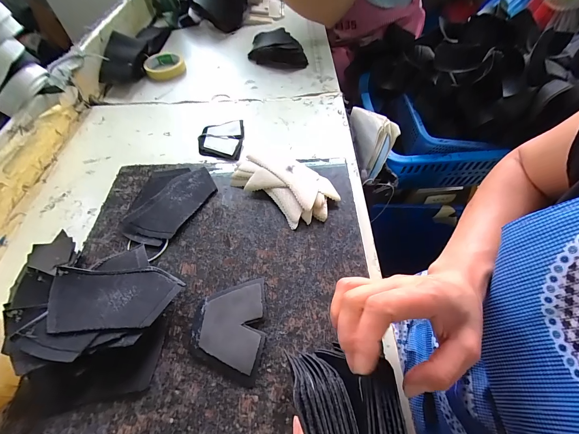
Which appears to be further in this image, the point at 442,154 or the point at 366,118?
the point at 442,154

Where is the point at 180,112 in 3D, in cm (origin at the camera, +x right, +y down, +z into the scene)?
(-21.8, -20.9, 54.6)

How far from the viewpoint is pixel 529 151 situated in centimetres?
31.6

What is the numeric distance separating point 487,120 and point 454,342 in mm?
622

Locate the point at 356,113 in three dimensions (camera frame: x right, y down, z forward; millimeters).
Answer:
(131, -203, 535)

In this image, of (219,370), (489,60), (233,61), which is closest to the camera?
(219,370)

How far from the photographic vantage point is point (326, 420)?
0.589 ft

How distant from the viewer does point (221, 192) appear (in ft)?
1.305

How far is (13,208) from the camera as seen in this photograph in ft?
1.373

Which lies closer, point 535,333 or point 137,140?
point 535,333

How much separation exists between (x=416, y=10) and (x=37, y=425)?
3.557ft

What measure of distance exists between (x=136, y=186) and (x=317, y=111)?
34.6 centimetres

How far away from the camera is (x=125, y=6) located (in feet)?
2.437

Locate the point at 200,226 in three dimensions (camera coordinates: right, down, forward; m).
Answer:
(-0.119, 0.012, 0.367)

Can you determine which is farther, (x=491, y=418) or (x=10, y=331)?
(x=491, y=418)

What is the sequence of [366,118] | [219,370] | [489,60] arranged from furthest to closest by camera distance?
1. [489,60]
2. [366,118]
3. [219,370]

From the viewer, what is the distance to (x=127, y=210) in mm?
386

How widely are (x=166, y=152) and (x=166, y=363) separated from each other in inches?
13.91

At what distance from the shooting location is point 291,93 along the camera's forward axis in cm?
60.3

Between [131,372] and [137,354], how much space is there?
15 mm

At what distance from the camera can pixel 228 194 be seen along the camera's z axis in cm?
39.5

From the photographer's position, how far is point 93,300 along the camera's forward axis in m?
0.279

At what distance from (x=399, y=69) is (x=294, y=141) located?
38.7 centimetres
